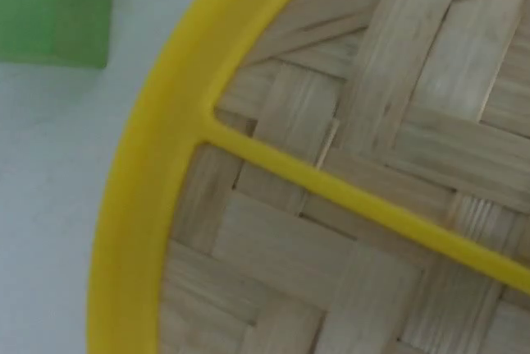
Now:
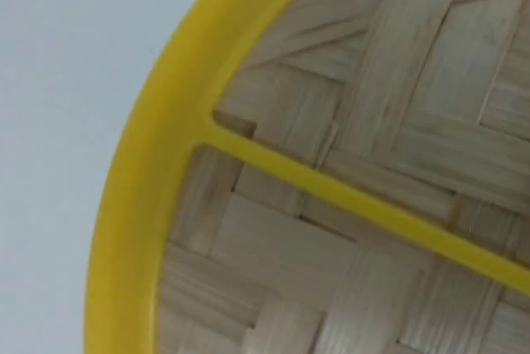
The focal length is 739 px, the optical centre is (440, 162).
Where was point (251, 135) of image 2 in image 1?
moved
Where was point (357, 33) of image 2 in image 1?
moved
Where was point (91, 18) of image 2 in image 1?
out of view
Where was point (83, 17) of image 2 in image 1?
out of view
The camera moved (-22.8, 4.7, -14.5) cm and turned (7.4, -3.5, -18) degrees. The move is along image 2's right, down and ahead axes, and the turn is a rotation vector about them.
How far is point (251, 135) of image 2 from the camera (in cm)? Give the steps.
Match in image 1: it moved, so can't triangulate
Estimated depth ≈ 13.8 cm
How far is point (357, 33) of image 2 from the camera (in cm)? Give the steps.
Match in image 1: it moved, so can't triangulate
Estimated depth ≈ 13.6 cm
